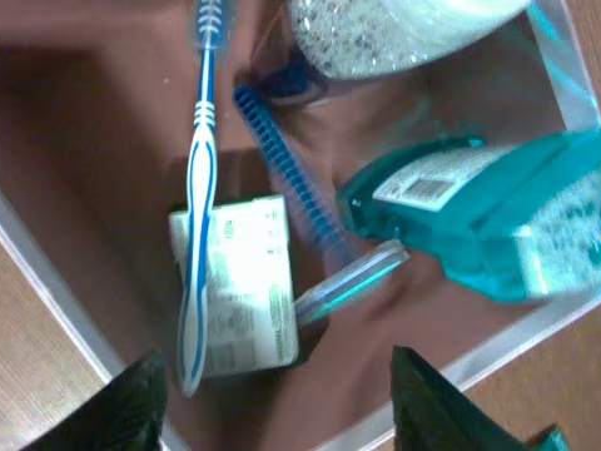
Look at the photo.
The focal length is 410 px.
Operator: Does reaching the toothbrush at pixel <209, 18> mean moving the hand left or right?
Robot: left
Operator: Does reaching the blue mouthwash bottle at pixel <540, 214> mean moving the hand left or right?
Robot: right
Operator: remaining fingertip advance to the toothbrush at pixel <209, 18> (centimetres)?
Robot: 15.9
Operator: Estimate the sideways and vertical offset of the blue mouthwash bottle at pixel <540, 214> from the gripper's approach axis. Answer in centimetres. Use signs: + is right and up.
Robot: (6.6, 3.2)
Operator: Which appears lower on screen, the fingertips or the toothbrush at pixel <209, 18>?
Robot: the fingertips
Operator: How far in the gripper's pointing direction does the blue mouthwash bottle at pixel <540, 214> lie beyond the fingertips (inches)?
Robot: 0.7
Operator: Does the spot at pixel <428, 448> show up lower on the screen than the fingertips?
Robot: yes
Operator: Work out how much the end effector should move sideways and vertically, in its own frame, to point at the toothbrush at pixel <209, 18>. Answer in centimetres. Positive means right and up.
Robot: (-3.1, 8.1)
